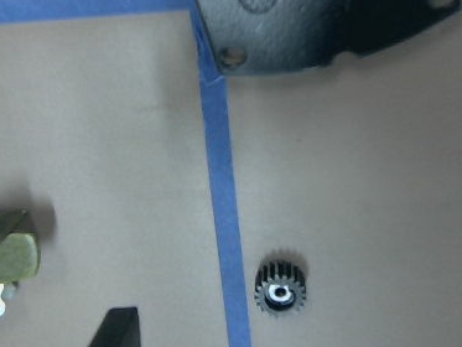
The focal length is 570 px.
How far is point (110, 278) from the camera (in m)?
0.257
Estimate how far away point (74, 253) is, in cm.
25.3
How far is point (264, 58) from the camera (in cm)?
21.5
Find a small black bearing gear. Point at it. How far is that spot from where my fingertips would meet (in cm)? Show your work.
Where the fingertips would meet: at (311, 315), depth ≈ 16.0 cm
Small black bearing gear: at (281, 293), depth ≈ 25.6 cm
Ahead = object depth − fingertip depth = 25.6 − 16.0 = 9.6 cm
Right of the fingertips ≈ -0.6 cm
Down from the fingertips ≈ 2.5 cm
Distance = √(ahead² + right² + down²) = √(9.6² + (-0.6)² + 2.5²) = 9.9 cm
